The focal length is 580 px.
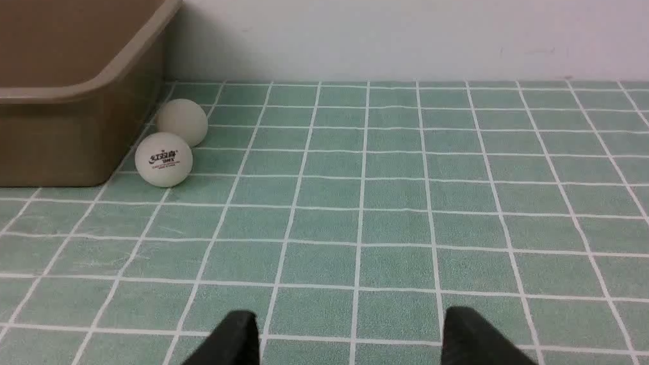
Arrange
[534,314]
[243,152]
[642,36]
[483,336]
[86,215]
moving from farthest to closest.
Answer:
[642,36], [243,152], [86,215], [534,314], [483,336]

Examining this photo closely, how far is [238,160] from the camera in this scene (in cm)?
46.1

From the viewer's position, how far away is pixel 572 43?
53.8 cm

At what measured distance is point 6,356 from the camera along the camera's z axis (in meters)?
0.304

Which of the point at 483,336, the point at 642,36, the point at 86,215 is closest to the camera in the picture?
the point at 483,336

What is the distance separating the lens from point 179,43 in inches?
22.51

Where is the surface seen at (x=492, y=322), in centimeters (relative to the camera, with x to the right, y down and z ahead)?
(9.0, 7.5, 31.0)

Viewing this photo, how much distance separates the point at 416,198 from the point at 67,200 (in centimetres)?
25.0

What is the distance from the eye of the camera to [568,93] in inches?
21.02

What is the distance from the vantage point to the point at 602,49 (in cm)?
53.9

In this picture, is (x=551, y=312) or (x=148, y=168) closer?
(x=551, y=312)

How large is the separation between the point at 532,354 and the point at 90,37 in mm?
468

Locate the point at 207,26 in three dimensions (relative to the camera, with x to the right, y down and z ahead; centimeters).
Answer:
(-11.0, -14.8, 55.9)

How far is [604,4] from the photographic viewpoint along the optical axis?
0.516m

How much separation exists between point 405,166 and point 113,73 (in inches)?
8.50

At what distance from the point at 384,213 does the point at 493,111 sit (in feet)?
0.591

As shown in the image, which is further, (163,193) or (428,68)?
(428,68)

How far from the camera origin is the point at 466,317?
0.107 metres

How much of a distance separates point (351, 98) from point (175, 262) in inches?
9.95

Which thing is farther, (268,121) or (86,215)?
(268,121)

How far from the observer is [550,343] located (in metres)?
0.297

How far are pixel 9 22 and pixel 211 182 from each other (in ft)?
0.907

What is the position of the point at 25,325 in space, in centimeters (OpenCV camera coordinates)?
(-16.5, 7.9, 32.2)
